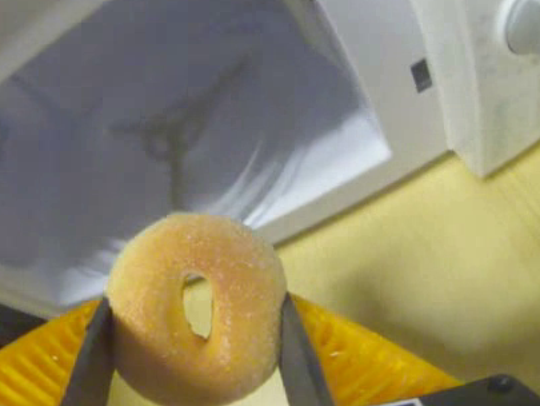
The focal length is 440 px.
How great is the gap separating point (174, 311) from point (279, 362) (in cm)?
4.1

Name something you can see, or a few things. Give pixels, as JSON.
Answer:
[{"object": "sugared doughnut", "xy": [198, 307]}]

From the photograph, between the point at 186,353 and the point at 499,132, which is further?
the point at 499,132

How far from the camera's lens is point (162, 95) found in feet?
1.16

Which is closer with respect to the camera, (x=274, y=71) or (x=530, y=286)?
(x=530, y=286)

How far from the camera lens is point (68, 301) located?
0.995 ft

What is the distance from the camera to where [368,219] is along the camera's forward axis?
0.950 feet

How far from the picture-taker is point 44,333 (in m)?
0.11

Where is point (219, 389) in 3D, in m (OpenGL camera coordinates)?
(-0.013, -0.070, -0.127)

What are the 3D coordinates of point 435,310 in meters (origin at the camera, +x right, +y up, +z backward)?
(0.103, -0.077, -0.241)

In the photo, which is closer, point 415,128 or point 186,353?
point 186,353

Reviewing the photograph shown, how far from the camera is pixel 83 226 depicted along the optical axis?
323mm

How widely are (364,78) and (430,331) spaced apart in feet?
0.56

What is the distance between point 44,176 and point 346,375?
0.33m

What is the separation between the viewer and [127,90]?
1.163 ft

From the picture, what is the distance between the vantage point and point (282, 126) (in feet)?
0.97

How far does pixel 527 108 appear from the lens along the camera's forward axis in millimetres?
206

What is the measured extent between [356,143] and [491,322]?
0.15 m
